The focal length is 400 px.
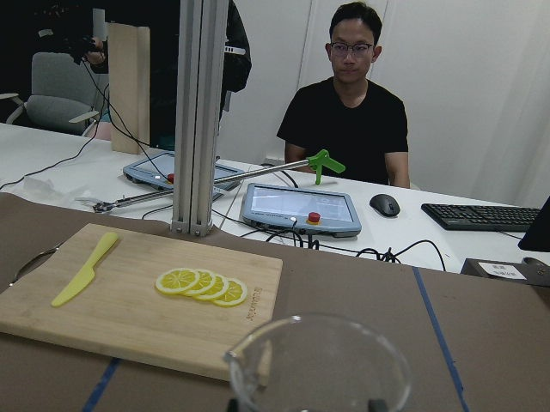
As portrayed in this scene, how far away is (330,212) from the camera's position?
3.443ft

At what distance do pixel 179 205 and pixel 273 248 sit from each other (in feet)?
0.584

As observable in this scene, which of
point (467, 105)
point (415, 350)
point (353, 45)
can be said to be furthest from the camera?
point (467, 105)

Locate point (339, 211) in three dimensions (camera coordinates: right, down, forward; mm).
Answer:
(169, 19, 1055)

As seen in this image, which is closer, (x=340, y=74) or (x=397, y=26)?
(x=340, y=74)

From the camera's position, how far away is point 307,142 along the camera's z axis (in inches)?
62.68

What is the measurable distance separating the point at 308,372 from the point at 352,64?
131.3cm

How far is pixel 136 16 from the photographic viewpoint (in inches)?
45.84

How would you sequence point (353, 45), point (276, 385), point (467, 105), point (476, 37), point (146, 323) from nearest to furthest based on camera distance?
point (276, 385) → point (146, 323) → point (353, 45) → point (476, 37) → point (467, 105)

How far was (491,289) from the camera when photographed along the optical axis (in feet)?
2.212

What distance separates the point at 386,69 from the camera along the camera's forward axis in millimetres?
2398

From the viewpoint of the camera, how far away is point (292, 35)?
234.8 centimetres

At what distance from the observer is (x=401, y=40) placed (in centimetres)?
231.8

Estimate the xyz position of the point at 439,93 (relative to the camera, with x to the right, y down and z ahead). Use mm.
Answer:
(999, -678, 2428)

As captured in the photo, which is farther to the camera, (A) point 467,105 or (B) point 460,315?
(A) point 467,105

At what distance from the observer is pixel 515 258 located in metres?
1.010

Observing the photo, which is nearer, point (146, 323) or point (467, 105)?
point (146, 323)

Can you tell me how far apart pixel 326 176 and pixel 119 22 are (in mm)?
801

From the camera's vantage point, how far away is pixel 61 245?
59.2cm

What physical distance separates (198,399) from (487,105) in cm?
256.9

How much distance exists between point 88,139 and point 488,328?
133.1 cm

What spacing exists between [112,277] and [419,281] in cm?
48.1

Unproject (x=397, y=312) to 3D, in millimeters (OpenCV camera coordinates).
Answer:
(179, 159, 587)
